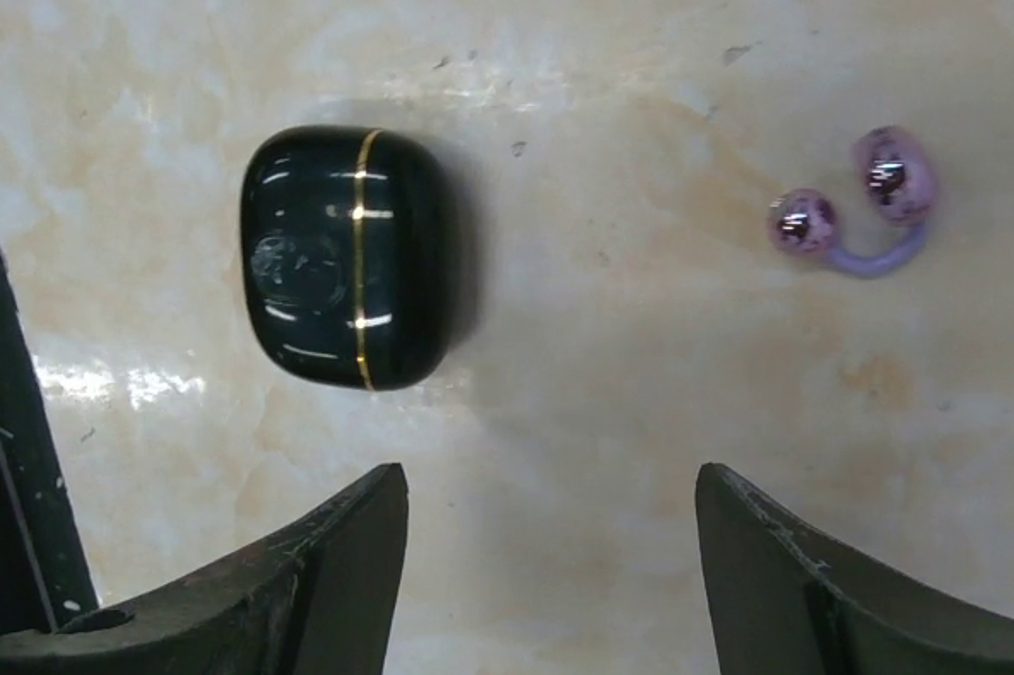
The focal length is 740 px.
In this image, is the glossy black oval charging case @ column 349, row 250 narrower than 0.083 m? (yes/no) Yes.
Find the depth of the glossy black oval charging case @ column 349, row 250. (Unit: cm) 14.3 cm.
